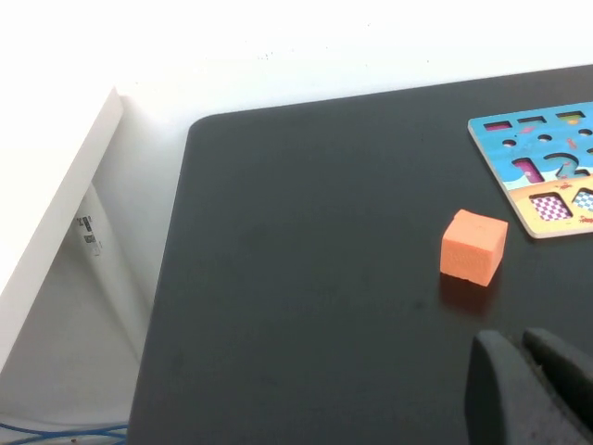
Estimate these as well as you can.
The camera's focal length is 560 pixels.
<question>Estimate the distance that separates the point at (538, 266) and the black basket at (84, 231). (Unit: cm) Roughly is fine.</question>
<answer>The camera can't see the black basket from here.</answer>
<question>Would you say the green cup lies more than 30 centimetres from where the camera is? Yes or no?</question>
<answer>There isn't a green cup in this view.</answer>
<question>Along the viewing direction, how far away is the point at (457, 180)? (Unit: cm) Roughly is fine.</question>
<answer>53 centimetres</answer>
